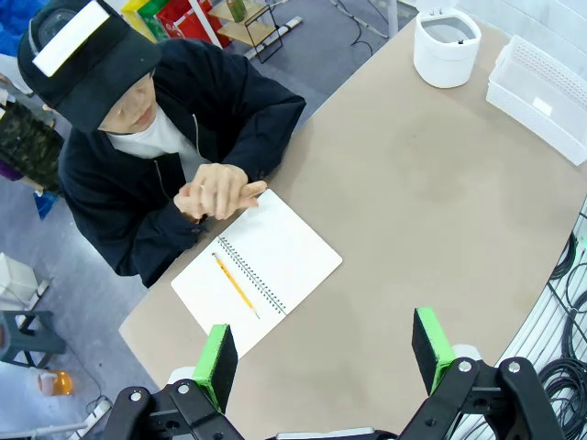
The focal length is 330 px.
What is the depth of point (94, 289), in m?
1.666
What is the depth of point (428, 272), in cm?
55.0
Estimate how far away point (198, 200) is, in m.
0.511
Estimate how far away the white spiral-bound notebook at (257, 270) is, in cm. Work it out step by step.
Real span ≈ 28.3 cm
Opposite edges: (201, 326), (306, 223)
Apparent span = sqrt((306 - 201)^2 + (326 - 223)^2) = 147 px
Distance = focal length * real span / apparent span = 330 * 28.3 / 147 = 63.5 cm
